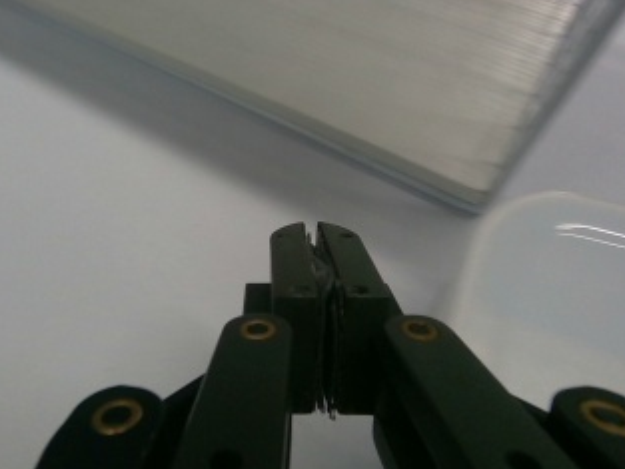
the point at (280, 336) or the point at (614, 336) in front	The point at (280, 336)
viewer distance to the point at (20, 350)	0.165 meters
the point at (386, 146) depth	0.201 meters
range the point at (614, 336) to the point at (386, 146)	0.117 meters
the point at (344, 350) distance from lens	0.078 meters
